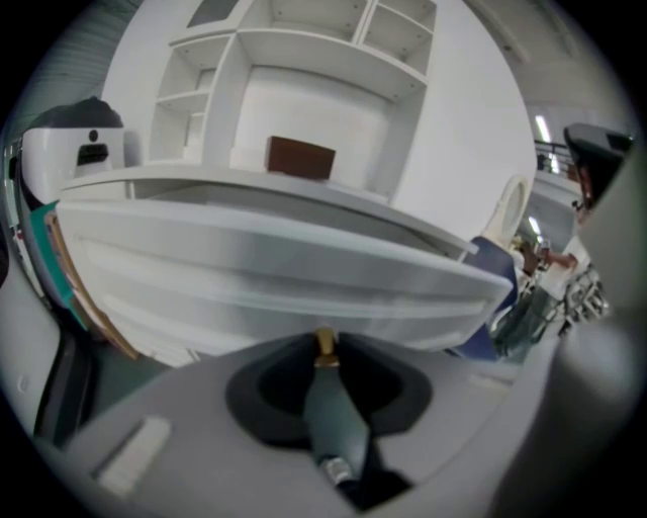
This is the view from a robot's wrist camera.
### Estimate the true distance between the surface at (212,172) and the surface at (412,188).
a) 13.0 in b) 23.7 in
b

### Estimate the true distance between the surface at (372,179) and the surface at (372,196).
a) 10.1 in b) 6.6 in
a

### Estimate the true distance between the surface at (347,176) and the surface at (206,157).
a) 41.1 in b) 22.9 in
b

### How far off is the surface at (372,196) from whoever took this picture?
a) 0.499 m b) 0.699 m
a

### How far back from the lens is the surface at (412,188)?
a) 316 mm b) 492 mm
b

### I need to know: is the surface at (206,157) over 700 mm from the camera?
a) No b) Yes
a

